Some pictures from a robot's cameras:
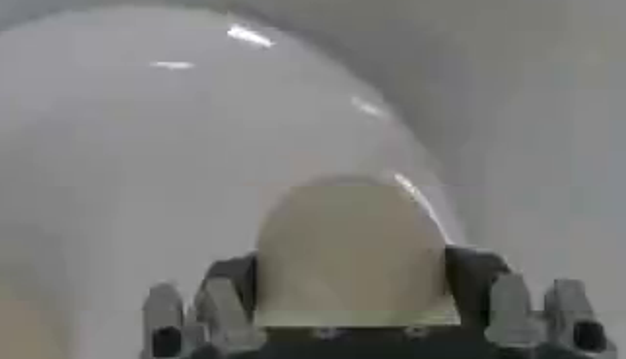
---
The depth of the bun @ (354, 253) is 19 cm.
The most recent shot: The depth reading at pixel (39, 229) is 29 cm.
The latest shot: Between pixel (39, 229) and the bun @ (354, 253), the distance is 16 cm.
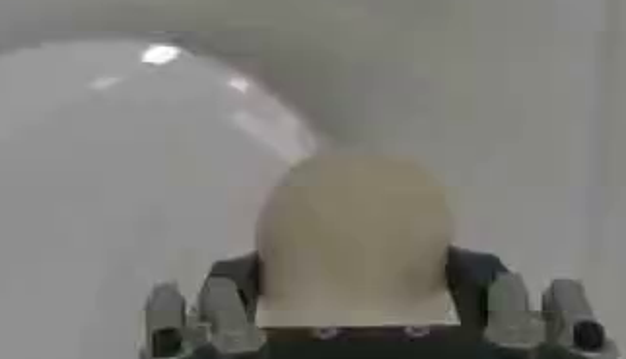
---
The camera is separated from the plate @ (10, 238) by 36 cm.
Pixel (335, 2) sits 43 cm from the camera.
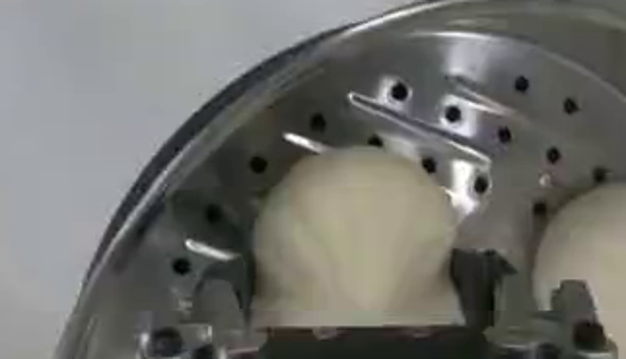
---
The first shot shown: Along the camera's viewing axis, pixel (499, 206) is 36 cm out.
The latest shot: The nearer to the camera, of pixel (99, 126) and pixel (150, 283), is pixel (150, 283).
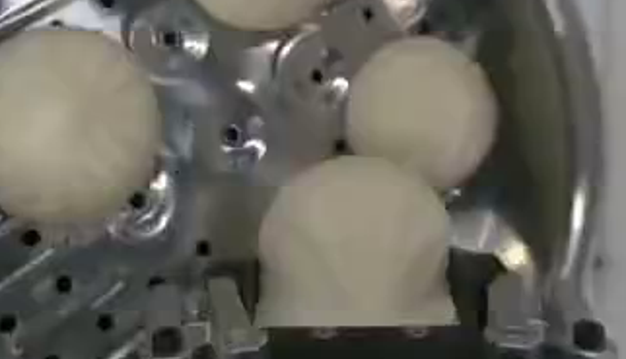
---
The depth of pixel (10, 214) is 24 cm.
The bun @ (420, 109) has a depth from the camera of 28 cm.
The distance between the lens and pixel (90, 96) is 23 cm.
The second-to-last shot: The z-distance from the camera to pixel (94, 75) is 37 cm.
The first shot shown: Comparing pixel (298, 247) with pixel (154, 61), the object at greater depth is pixel (154, 61).
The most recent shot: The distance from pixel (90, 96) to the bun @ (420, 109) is 14 cm.
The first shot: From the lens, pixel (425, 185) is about 32 cm away.
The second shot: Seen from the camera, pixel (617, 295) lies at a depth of 49 cm.
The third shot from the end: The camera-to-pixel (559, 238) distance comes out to 49 cm.
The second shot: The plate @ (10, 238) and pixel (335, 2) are 25 cm apart.
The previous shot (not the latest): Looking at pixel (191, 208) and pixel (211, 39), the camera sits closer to pixel (191, 208).
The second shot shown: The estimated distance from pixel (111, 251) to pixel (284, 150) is 12 cm.
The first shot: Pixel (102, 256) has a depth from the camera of 30 cm.
